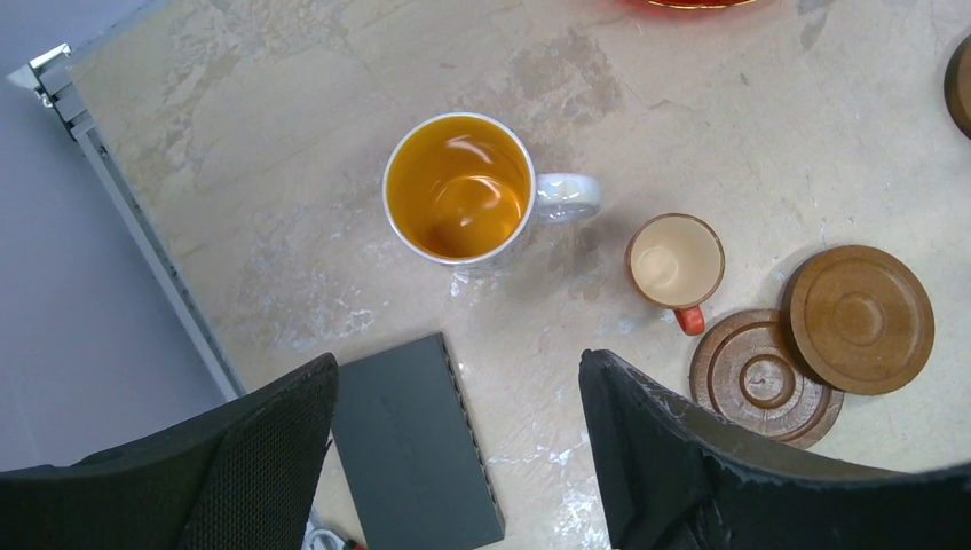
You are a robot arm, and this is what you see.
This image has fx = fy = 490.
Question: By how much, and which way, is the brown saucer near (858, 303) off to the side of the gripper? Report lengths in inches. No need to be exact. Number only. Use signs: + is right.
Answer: +11

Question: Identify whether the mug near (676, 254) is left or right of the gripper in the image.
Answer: right

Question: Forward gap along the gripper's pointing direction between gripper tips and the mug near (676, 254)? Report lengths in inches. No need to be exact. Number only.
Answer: 6

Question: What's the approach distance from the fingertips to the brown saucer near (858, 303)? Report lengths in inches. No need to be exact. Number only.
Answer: 6

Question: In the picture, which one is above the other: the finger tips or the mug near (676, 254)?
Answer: the mug near (676, 254)

